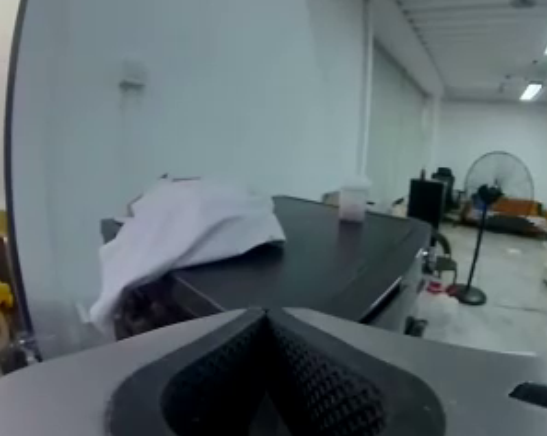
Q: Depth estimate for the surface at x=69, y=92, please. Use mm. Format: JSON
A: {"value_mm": 669}
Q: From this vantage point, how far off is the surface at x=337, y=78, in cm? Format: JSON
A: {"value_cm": 182}
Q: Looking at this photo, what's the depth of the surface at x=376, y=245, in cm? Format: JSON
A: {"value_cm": 50}
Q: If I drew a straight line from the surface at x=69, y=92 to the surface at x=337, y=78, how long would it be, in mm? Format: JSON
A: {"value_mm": 1716}
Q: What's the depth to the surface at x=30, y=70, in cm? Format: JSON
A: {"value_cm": 56}
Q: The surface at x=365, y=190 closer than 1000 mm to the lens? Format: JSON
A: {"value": true}
